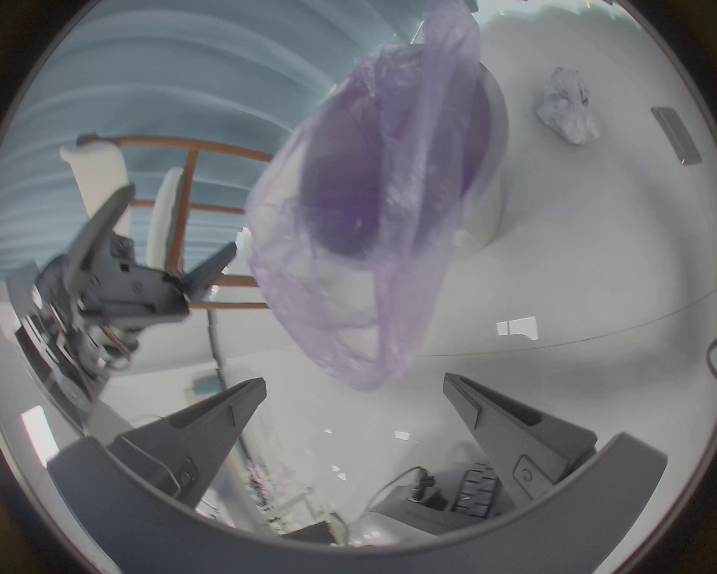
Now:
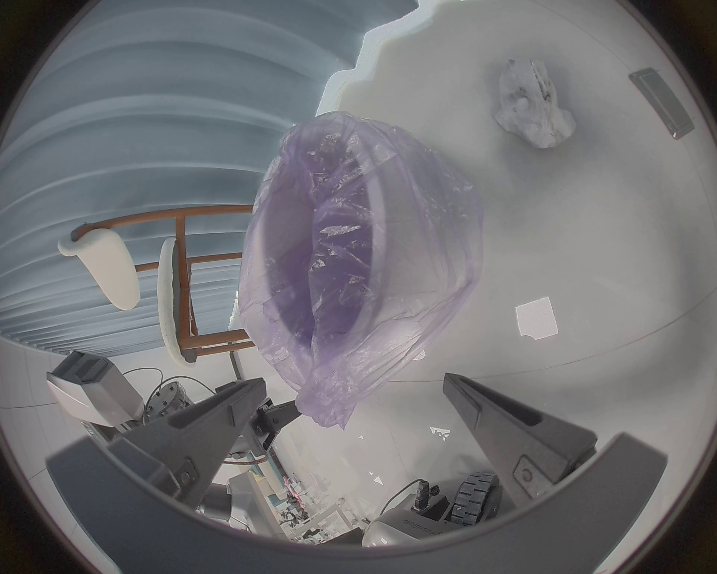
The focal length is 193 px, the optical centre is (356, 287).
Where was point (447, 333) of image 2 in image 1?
[467, 302]
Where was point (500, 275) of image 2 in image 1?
[527, 247]
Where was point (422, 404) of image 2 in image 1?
[426, 382]
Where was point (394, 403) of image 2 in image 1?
[392, 382]
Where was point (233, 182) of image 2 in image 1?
[253, 131]
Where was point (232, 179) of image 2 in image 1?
[253, 128]
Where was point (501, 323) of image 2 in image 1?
[525, 293]
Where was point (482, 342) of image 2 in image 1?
[503, 312]
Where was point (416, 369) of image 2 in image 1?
[426, 341]
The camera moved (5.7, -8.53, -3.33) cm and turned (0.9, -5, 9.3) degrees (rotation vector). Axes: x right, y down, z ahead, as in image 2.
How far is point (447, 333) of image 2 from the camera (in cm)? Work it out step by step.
Same point in image 1: (467, 302)
Lens distortion: too large to triangulate
Depth ≈ 32.0 cm
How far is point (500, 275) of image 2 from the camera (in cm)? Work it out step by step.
Same point in image 1: (527, 247)
Lens distortion: too large to triangulate
Depth ≈ 24.7 cm
